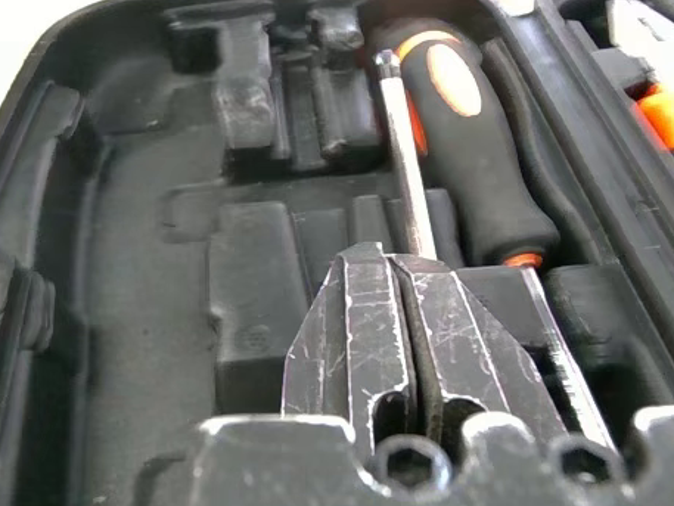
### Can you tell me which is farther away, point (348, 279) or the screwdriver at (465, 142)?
The screwdriver at (465, 142).

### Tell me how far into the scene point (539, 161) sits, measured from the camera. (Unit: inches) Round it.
6 inches.

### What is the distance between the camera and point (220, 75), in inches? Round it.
6 inches.

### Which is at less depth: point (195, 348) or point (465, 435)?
Point (465, 435).

